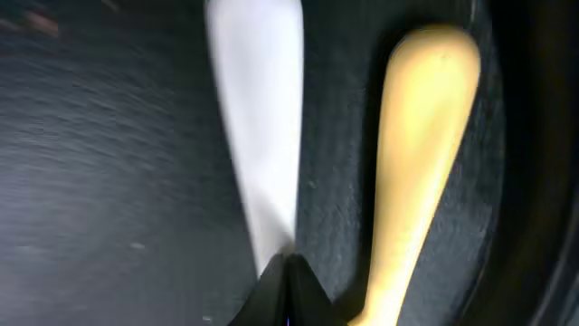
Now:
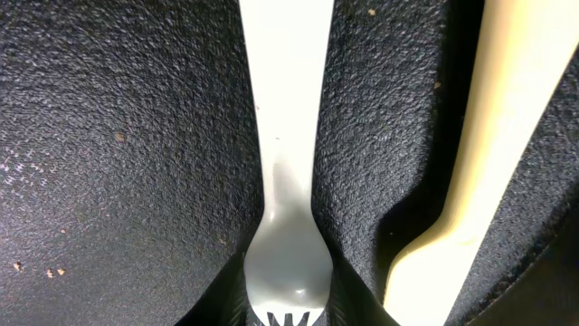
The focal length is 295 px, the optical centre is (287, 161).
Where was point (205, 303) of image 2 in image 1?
on the gripper
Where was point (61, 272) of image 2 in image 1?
out of view
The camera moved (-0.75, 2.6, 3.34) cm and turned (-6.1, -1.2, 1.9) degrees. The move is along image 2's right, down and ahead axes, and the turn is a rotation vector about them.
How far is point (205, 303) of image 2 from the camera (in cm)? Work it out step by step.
Match in image 1: it moves with the camera, so can't triangulate
Depth ≈ 6.2 cm
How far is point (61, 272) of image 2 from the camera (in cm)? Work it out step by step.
Match in image 1: out of view, so can't triangulate
Depth ≈ 9.6 cm
